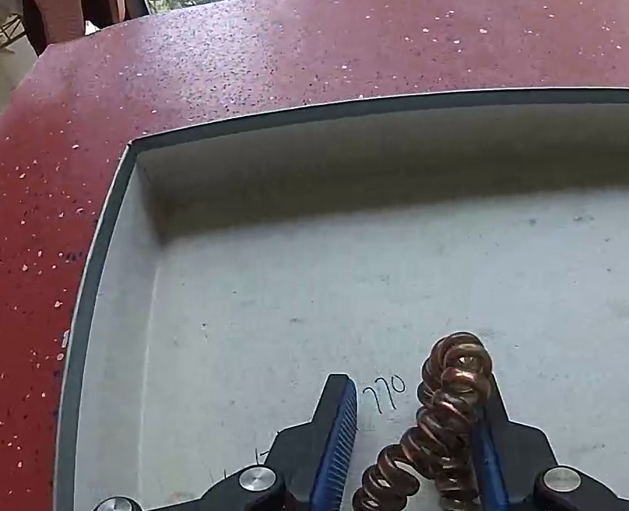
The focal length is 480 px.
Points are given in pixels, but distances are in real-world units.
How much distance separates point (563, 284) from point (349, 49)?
0.531 ft

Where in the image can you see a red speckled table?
[485, 46]

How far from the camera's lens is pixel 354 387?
12.9 centimetres

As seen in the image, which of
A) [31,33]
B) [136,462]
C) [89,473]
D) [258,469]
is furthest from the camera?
[31,33]

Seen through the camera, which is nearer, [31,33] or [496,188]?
[496,188]

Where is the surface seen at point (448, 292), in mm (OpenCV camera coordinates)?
(41, 12, 144)

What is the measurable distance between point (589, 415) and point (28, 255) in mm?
225

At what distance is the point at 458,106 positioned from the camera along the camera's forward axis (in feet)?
0.49

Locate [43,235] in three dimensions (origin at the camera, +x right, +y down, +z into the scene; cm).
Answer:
(-12.6, -1.0, 19.5)

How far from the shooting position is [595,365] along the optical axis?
122 mm

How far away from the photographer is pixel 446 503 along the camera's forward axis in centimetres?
10.2

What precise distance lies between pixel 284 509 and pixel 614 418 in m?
0.10

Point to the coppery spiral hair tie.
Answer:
[434, 466]

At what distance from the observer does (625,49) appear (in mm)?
212

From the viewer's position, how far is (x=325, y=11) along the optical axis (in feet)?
0.85

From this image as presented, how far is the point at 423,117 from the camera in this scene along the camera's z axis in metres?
0.15

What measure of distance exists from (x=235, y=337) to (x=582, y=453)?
10.9 centimetres

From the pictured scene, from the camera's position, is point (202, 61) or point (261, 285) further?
point (202, 61)

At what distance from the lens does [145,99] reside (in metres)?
0.24
